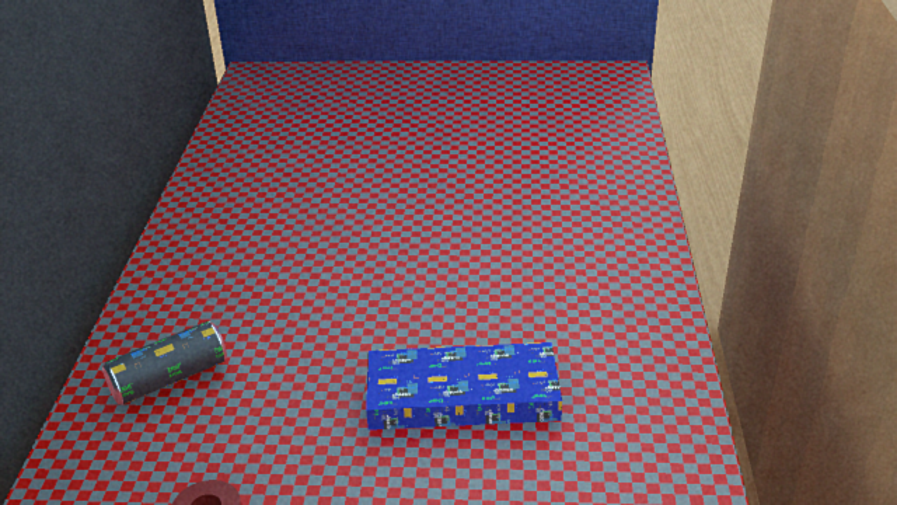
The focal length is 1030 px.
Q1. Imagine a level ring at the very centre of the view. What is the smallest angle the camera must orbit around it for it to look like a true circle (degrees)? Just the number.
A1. 54

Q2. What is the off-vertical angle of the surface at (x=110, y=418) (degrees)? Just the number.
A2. 90

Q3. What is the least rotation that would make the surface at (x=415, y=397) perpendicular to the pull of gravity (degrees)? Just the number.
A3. 0

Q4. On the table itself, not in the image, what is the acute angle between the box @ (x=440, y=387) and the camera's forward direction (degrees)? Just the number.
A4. 89

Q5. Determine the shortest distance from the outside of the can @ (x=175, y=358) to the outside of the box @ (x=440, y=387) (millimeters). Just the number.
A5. 170

